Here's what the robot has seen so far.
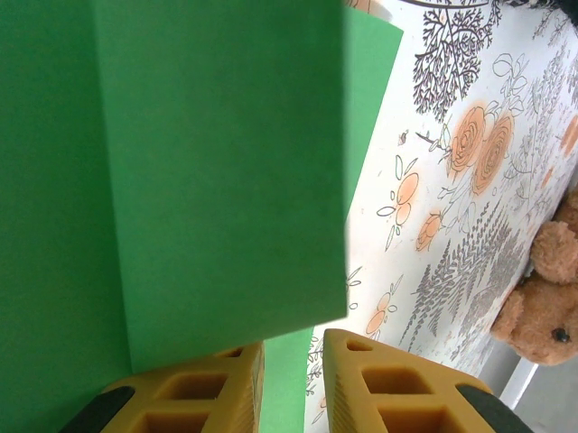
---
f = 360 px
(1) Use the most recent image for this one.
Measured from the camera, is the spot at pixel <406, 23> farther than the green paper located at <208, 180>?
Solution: yep
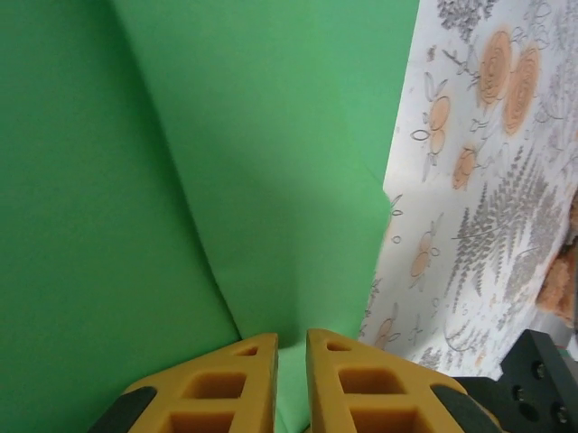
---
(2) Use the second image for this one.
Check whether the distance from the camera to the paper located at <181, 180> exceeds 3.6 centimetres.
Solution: yep
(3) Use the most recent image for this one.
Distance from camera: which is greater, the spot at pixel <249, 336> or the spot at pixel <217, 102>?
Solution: the spot at pixel <249, 336>
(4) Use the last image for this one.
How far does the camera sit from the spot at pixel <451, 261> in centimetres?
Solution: 17.2 centimetres
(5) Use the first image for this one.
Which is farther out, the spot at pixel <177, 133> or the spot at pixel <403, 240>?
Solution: the spot at pixel <403, 240>
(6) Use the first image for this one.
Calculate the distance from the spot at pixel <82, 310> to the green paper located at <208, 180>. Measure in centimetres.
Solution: 2.9 centimetres
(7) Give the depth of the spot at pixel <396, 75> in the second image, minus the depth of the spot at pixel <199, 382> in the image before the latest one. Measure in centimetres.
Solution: 2.5 centimetres
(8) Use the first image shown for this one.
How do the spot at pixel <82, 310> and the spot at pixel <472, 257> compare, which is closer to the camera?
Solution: the spot at pixel <82, 310>
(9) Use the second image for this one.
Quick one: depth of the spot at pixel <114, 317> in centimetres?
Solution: 6.2 centimetres
